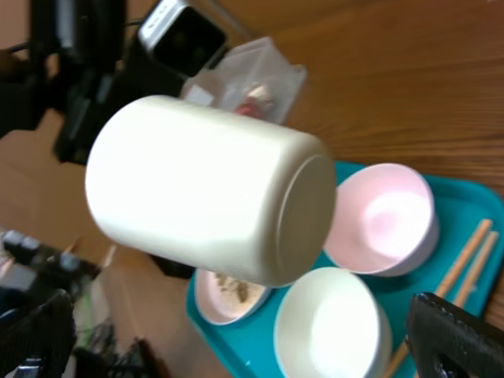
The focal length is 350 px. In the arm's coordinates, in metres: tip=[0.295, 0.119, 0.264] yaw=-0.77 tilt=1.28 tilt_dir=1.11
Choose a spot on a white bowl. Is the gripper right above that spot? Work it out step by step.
White bowl: pixel (332, 324)
Going straight down, the gripper lands: below the image
Gap right in the image: about -0.132 m
Gap up in the image: about 0.096 m
Image right, in the arm's axes = (cos(yaw), sin(yaw)) = (cos(-0.77), sin(-0.77)) = (0.718, -0.696)
Image up, in the arm's axes = (-sin(yaw), cos(yaw)) = (0.696, 0.718)
Move = gap right * image right + gap up * image up = -0.132 * (0.718, -0.696) + 0.096 * (0.696, 0.718) = (-0.028, 0.161) m
Target = tip + move = (0.295, 0.119) + (-0.028, 0.161) = (0.267, 0.280) m
Distance to move = sqrt((-0.028)^2 + 0.161^2) = 0.163 m
Lined up (within 0.02 m)? 0.163 >= 0.02, so no
